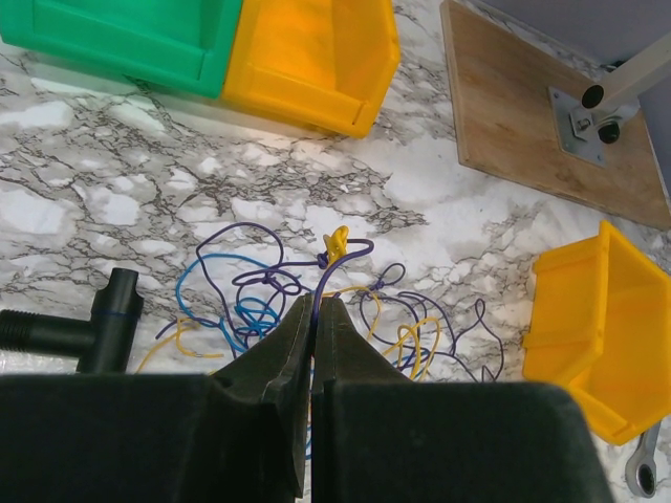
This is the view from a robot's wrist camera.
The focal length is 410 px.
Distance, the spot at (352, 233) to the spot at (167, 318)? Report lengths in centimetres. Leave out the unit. 15.7
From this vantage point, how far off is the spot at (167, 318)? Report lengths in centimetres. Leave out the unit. 25.4
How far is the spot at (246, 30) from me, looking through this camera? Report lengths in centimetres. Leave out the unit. 26.3
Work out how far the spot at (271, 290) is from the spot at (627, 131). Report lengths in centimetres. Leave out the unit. 65.0
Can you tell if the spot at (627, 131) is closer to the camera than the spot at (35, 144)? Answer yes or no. no
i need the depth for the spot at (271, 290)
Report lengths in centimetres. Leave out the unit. 29.2
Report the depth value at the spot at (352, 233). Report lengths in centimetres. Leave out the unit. 34.1
